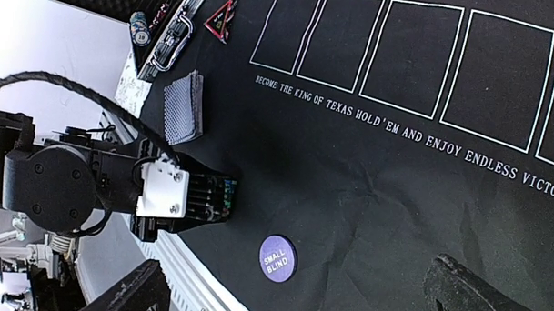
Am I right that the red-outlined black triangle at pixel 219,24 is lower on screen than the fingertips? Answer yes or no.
no

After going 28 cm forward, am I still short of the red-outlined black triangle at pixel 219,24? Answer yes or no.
yes

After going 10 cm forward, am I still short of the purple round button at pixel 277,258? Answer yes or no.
yes

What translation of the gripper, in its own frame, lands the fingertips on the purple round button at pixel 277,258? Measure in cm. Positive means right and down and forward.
[-1.5, 15.3, 13.4]

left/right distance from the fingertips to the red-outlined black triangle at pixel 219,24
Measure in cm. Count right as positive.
-10.2

